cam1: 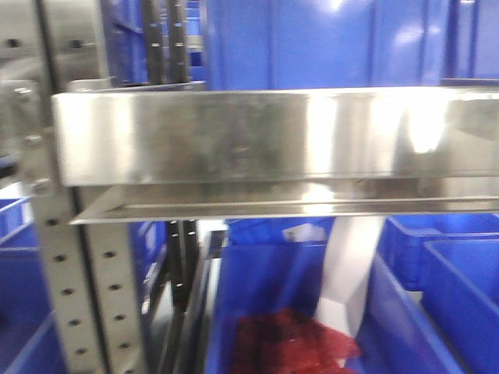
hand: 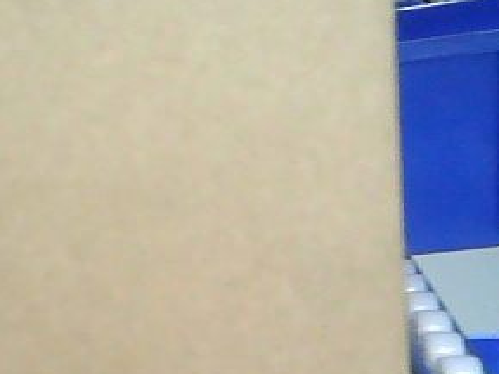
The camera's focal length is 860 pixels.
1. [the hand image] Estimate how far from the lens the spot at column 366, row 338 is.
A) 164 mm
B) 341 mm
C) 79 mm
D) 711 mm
C) 79 mm
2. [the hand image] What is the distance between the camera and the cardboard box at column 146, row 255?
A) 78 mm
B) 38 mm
A) 78 mm
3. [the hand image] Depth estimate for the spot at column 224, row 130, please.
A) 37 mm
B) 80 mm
B) 80 mm
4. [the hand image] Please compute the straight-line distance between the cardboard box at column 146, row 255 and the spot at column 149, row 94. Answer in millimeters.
15 mm
